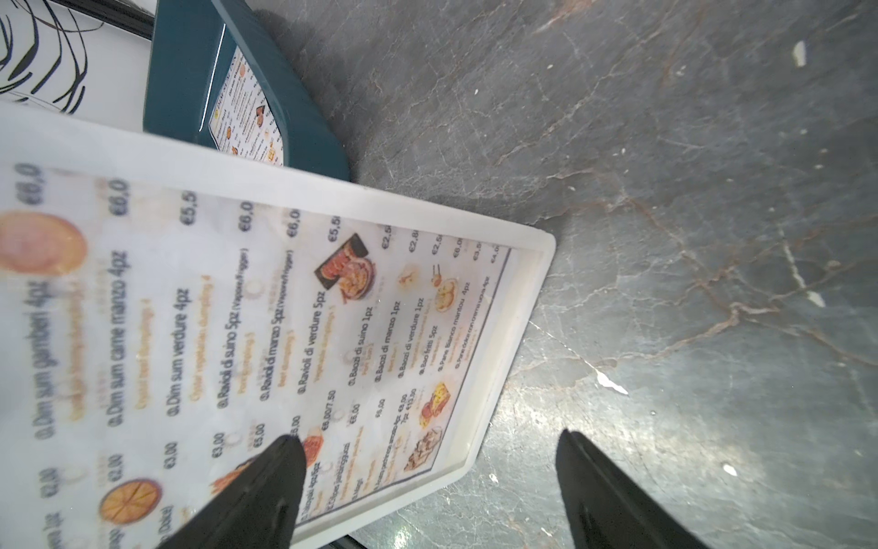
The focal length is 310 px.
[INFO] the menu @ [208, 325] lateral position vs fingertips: left by 7 centimetres
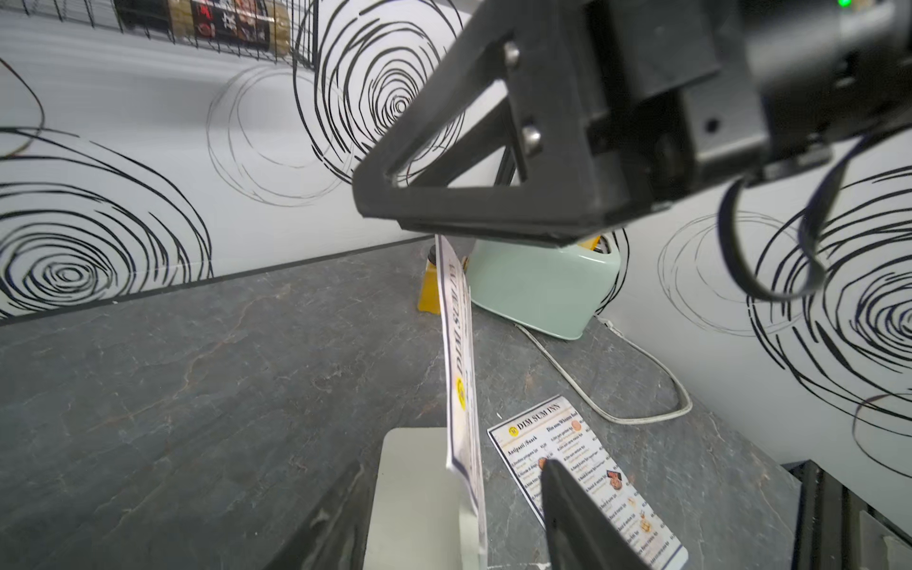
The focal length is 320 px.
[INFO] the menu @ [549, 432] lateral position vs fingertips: right by 13 centimetres
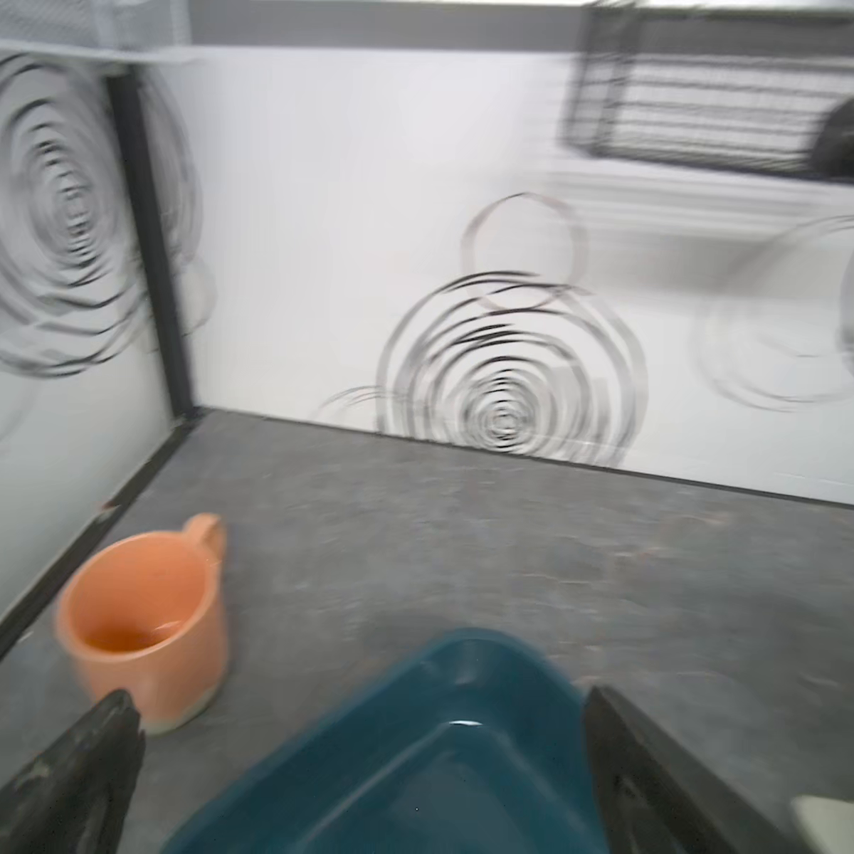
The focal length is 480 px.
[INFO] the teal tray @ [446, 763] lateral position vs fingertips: right by 6 centimetres
